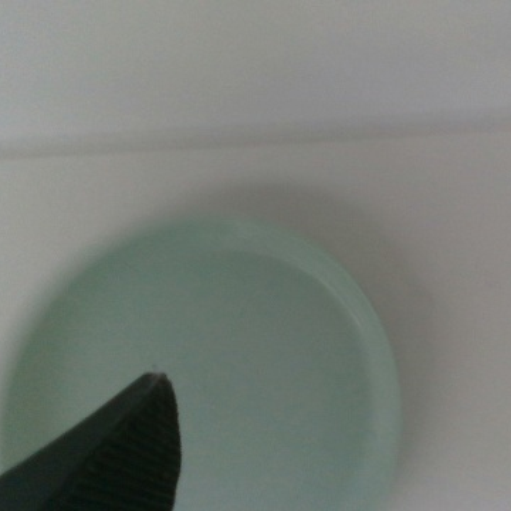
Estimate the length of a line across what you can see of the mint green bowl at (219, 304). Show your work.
True size ≈ 18.3 cm
Edge pixels: (16, 364), (393, 364)
Apparent size = 393 - 16 = 377 px
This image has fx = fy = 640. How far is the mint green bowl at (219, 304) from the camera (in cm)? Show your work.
Depth = focal length · true size / apparent size = 640 · 18.3 / 377 = 31.1 cm
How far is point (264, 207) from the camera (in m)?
0.31
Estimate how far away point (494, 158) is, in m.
0.31
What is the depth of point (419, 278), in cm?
30.4
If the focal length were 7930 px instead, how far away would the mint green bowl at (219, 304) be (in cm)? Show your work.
Depth = focal length · true size / apparent size = 7930 · 18.3 / 377 = 384.9 cm
